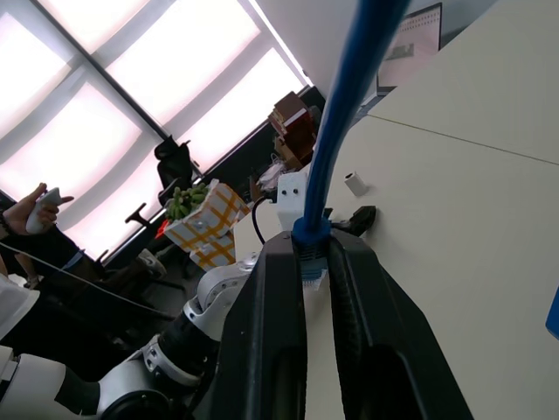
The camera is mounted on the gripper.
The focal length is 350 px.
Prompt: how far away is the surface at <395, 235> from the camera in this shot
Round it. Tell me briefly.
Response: It's roughly 43 centimetres from the lens.

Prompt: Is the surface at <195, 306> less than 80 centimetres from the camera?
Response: yes

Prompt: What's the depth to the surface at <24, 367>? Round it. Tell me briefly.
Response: Looks like 31 centimetres.

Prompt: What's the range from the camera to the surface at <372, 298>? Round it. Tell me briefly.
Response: Estimated at 7 centimetres.

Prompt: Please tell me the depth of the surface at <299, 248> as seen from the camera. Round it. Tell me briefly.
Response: Looks like 9 centimetres.

